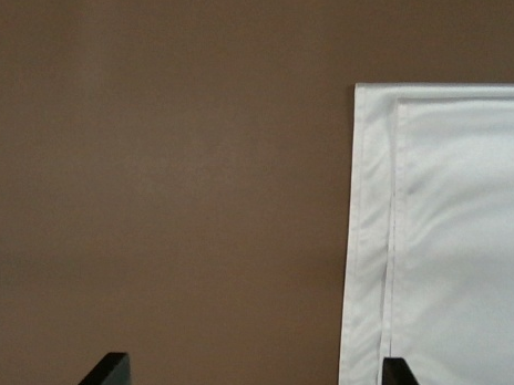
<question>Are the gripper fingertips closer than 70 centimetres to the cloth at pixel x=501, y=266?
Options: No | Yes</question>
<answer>Yes</answer>
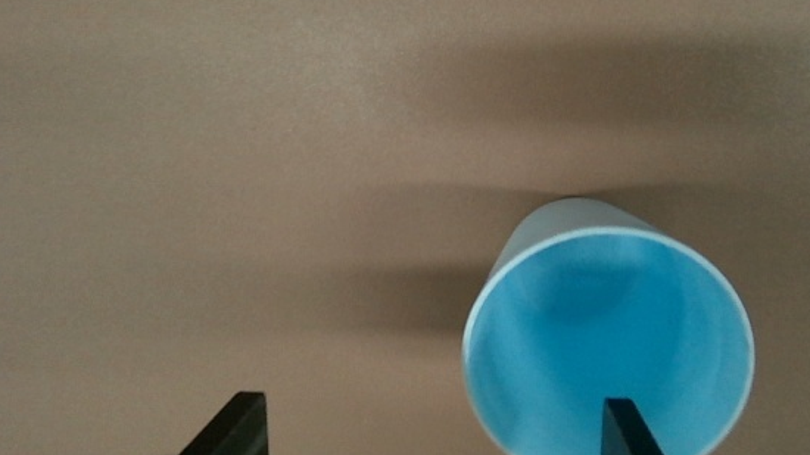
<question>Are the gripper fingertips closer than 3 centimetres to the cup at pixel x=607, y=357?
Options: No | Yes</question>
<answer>No</answer>
